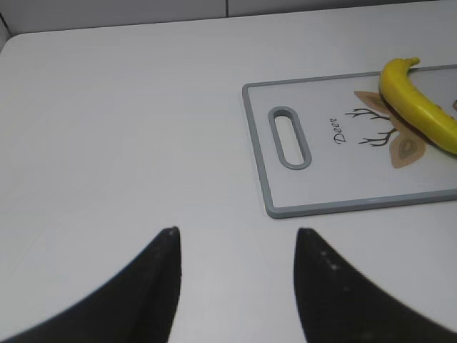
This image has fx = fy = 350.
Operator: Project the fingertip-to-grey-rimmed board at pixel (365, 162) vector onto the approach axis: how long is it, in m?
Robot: 0.295 meters.
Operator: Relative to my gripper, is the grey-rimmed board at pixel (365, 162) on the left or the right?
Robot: Right.
